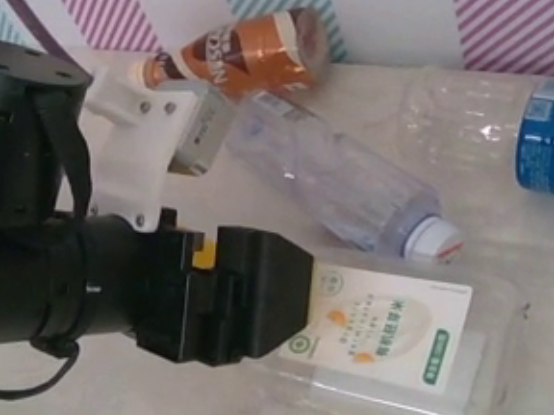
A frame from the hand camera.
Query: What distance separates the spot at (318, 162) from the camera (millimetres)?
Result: The depth is 475 millimetres.
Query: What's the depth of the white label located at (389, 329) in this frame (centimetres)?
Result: About 39.1 centimetres from the camera.
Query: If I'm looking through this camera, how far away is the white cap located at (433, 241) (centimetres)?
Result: It's roughly 42.5 centimetres from the lens.
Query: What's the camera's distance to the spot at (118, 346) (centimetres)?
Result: About 49.5 centimetres from the camera.
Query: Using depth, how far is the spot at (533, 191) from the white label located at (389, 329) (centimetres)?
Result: Around 14.6 centimetres, point to point.
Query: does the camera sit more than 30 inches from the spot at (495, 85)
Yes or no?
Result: no
